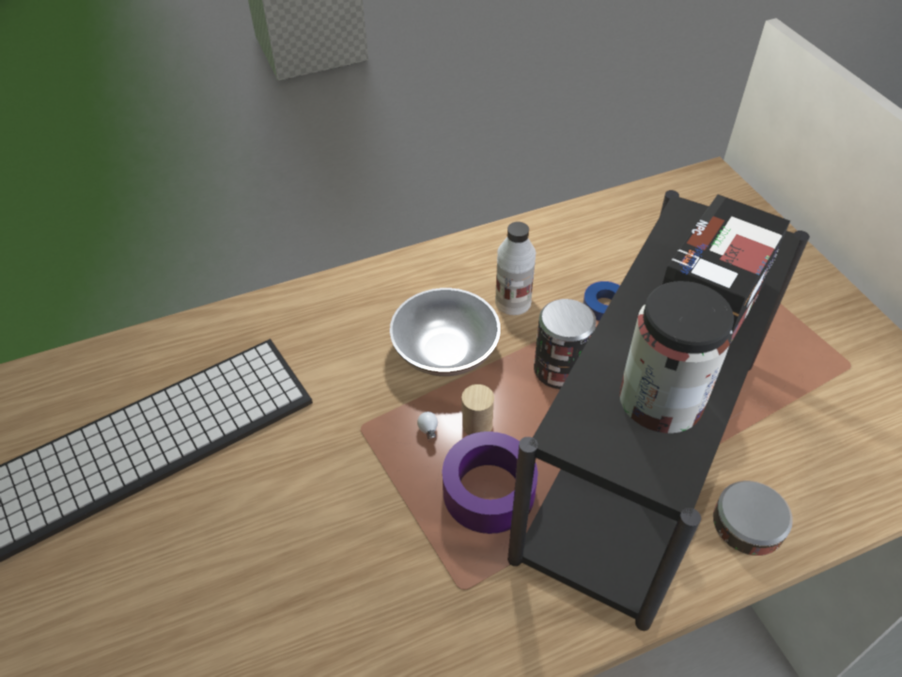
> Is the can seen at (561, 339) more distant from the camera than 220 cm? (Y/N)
N
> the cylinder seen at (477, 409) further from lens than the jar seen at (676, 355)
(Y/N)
Y
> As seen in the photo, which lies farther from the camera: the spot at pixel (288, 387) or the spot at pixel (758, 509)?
the spot at pixel (288, 387)
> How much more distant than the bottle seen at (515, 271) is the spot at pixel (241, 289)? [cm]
approximately 143.2 cm
